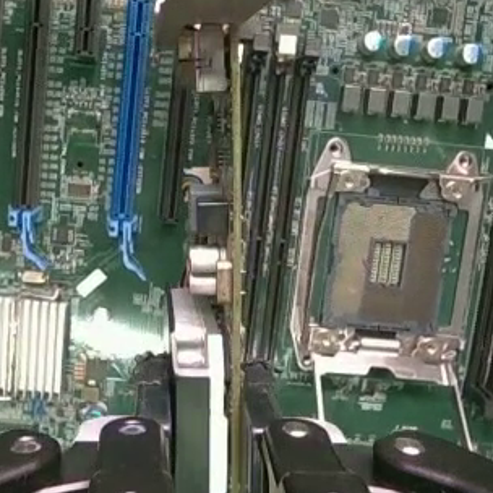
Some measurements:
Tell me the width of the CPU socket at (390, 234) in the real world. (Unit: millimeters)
77 mm
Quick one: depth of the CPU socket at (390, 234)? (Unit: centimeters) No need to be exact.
27 cm
